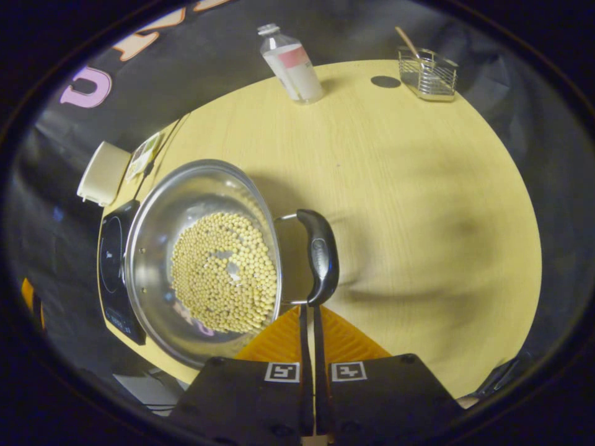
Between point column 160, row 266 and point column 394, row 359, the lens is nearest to point column 394, row 359.
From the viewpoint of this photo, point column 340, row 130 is twenty-four centimetres away.
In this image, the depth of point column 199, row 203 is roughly twenty-six centimetres.
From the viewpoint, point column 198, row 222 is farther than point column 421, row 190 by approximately nine centimetres.
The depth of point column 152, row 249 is twenty-five centimetres.
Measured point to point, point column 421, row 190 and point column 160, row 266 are thirty-eight centimetres apart.
